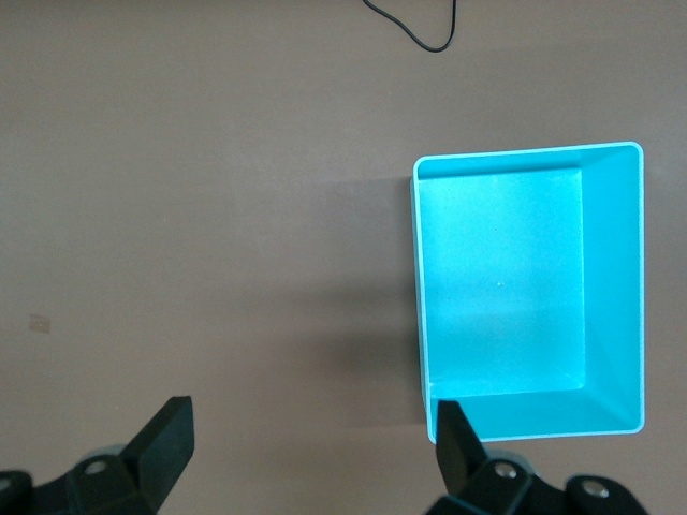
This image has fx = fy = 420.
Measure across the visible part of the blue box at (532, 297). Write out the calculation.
Actual span ~ 31.7 cm
Opposite edges: (525, 150), (540, 437)
Span in the image = sqrt((540 - 525)**2 + (437 - 150)**2) = 287 px
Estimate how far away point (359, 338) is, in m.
0.554
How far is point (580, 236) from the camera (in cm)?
53.5
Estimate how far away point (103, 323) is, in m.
0.559
